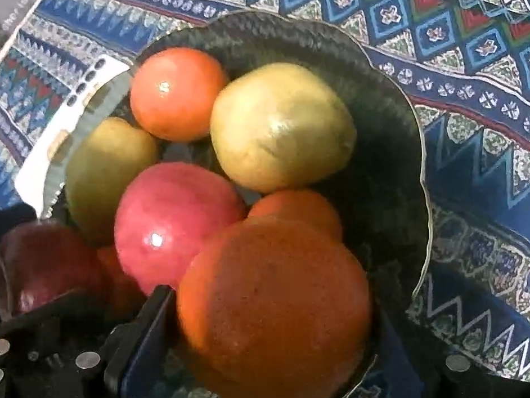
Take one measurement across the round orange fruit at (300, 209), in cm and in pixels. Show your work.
Actual size ≈ 3.8 cm
Edges: (260, 199), (340, 219)
Size in the image = √((340 - 260)² + (219 - 199)²) = 82 px
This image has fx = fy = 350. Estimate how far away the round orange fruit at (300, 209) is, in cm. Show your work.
Distance from the camera = focal length × actual size / size in the image = 350 × 3.8 / 82 = 16.2 cm
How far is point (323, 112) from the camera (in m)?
0.147
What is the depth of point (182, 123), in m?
0.191
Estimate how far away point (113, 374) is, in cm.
6.8
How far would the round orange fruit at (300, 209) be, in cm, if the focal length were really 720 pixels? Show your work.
Distance from the camera = focal length × actual size / size in the image = 720 × 3.8 / 82 = 33.4 cm
